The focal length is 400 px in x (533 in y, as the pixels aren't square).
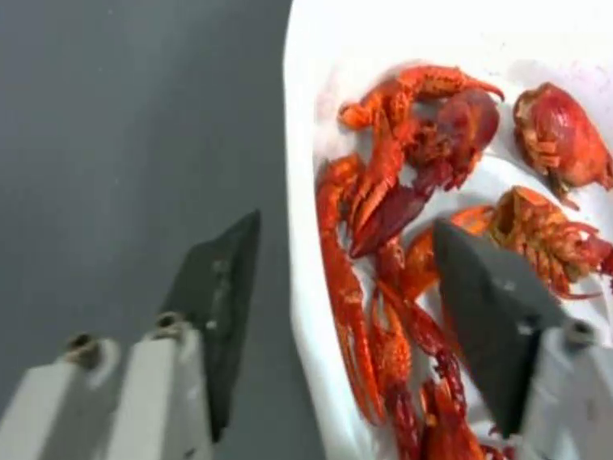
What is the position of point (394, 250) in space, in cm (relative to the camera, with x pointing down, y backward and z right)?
(0.6, -16.1, 3.6)

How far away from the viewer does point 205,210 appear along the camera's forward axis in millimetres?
180

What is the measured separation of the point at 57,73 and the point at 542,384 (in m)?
0.210

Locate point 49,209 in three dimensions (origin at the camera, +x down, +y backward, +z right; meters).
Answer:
(-0.006, -0.166, -0.108)

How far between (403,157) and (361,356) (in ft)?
0.230

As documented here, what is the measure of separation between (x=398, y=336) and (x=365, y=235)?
0.033 metres

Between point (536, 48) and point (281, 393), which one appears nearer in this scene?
point (281, 393)

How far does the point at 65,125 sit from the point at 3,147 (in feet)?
0.080

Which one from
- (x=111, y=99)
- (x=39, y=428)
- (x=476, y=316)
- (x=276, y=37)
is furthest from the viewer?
(x=276, y=37)

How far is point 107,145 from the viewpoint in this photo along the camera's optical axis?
0.179 m

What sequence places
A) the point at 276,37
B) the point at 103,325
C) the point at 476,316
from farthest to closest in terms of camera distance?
1. the point at 276,37
2. the point at 103,325
3. the point at 476,316

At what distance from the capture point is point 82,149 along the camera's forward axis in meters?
0.176

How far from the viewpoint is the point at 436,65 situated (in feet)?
0.626

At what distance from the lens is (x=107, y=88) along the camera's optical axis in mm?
187

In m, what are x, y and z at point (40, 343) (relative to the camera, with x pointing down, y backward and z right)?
(0.033, -0.152, -0.103)

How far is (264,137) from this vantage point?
0.646 feet

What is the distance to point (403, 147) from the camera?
0.174 metres

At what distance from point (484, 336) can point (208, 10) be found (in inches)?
7.26

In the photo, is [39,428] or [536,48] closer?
[39,428]

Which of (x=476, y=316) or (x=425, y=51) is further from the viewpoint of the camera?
(x=425, y=51)

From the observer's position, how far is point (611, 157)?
0.187 metres

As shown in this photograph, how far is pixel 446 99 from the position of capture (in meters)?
0.187

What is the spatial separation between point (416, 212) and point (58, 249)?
0.149 meters
